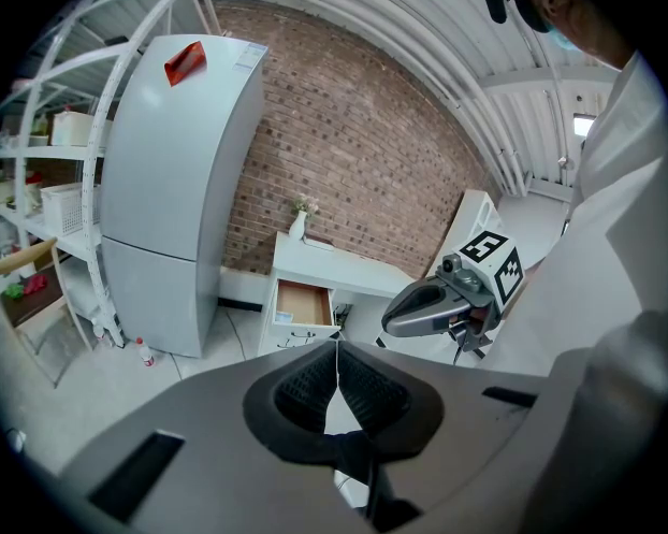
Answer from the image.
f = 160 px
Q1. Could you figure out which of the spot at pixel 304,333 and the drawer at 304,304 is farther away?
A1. drawer at 304,304

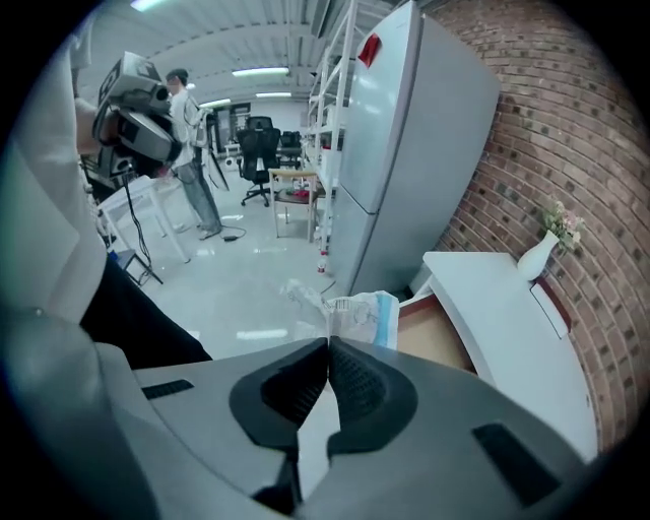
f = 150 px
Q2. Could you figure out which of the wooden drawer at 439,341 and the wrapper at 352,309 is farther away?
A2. wooden drawer

